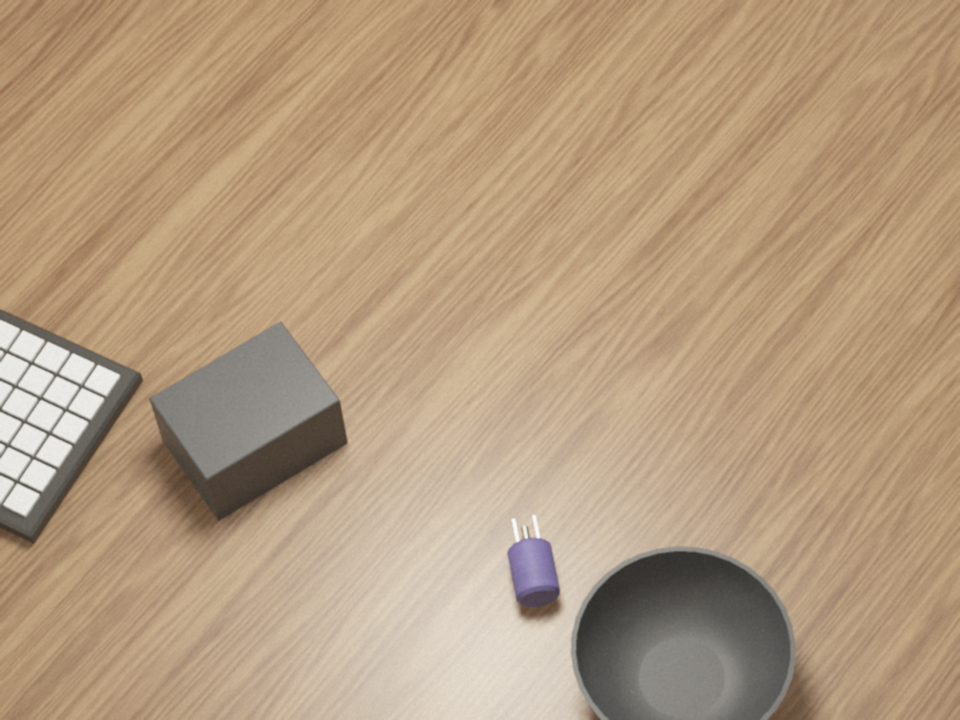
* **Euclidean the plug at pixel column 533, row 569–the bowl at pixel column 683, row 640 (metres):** 0.10
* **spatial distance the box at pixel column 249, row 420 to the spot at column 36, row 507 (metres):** 0.15
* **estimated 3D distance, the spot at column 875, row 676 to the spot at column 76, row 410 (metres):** 0.52
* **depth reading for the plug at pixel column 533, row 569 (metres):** 1.66
